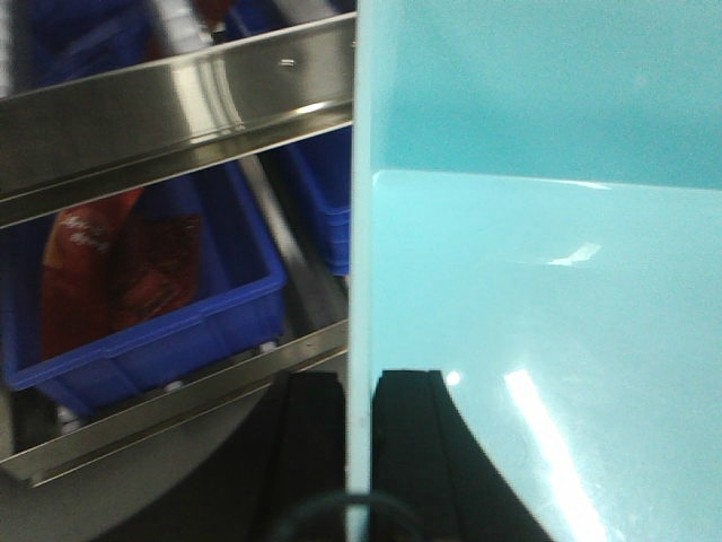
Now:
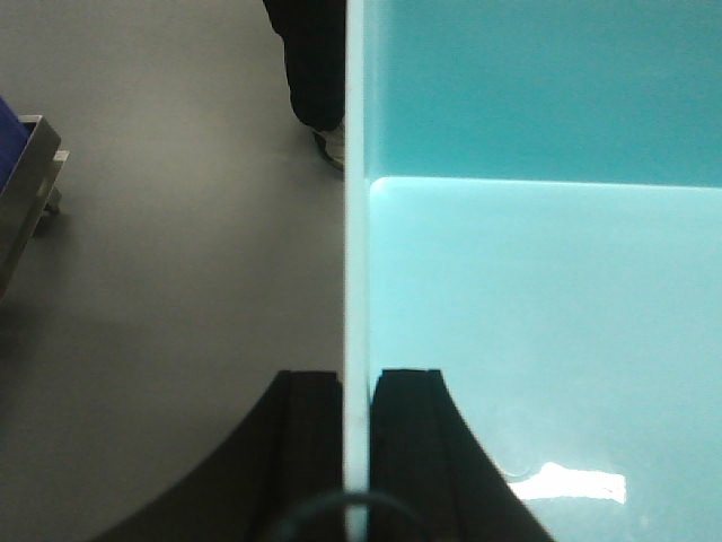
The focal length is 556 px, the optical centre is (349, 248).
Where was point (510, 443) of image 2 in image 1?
[514, 435]
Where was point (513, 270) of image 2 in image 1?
[519, 262]
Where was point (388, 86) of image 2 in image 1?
[394, 76]
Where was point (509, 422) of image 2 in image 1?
[513, 414]
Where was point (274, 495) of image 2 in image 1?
on the gripper
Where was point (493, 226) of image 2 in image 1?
[498, 218]
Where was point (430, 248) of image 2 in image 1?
[435, 241]
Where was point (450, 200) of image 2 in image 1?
[455, 192]
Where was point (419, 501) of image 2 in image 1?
on the gripper
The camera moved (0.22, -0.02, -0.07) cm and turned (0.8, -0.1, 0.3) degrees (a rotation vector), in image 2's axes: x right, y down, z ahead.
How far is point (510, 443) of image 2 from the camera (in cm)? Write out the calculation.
In image 1: (514, 435)
Lens distortion: small
Corrected for the turn = (514, 435) rotated by (-0.8, 0.1, -0.3) degrees = (517, 443)
Disparity in x = 517 - 510 = 7 px, too small to triangulate
Depth by eye ≈ 19.8 cm
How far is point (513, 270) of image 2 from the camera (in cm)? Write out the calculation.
In image 1: (519, 262)
Lens distortion: small
Corrected for the turn = (519, 262) rotated by (-0.8, 0.1, -0.3) degrees = (520, 269)
Disparity in x = 520 - 513 = 7 px, too small to triangulate
Depth by eye ≈ 21.8 cm
